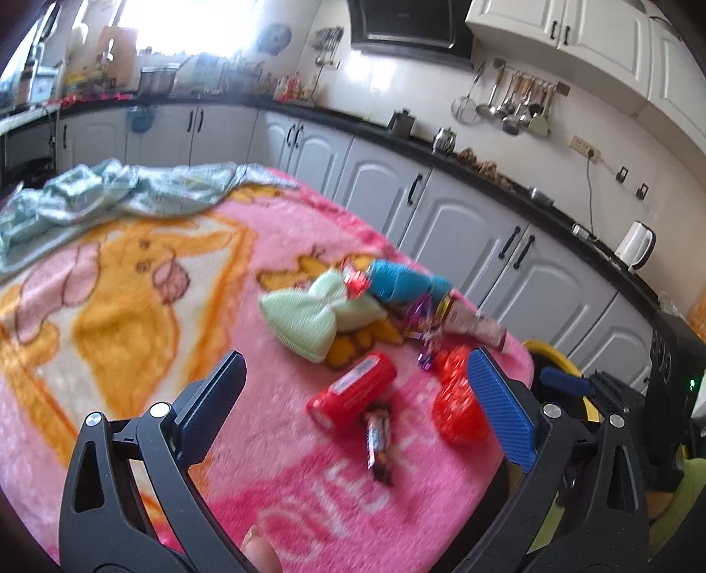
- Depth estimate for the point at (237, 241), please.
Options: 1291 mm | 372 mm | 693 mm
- 372 mm
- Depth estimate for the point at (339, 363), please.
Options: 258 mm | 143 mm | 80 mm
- 258 mm
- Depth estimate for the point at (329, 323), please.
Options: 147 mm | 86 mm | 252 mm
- 252 mm
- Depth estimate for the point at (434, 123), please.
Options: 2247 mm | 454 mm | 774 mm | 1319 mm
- 1319 mm
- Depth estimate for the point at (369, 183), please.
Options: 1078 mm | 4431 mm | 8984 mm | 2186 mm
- 1078 mm
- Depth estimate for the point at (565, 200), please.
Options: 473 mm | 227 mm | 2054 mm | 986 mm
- 986 mm
